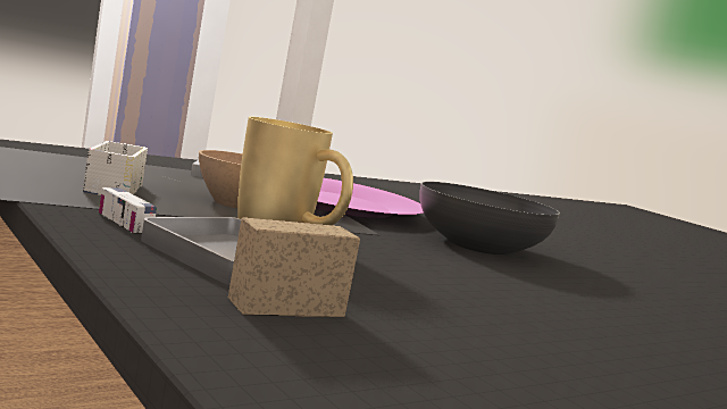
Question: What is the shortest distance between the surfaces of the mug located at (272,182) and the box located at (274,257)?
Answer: ~5.2 in

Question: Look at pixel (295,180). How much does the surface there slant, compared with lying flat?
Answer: ~87 deg

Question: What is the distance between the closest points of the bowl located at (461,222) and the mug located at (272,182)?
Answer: ~5.6 in

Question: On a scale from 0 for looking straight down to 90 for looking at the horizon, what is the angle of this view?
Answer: ~81 deg

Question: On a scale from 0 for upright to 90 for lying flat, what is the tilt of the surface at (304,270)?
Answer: ~0 deg

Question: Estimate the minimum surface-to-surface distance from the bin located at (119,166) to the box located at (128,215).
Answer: ~2.5 in

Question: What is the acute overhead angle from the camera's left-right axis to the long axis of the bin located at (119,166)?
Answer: ~82 deg

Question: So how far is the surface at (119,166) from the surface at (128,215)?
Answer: ~4.8 in

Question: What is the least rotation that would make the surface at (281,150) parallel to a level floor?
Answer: ~89 deg

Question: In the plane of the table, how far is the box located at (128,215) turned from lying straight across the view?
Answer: ~46 deg

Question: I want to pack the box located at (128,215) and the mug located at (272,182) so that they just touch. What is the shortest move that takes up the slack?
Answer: ~3.3 in

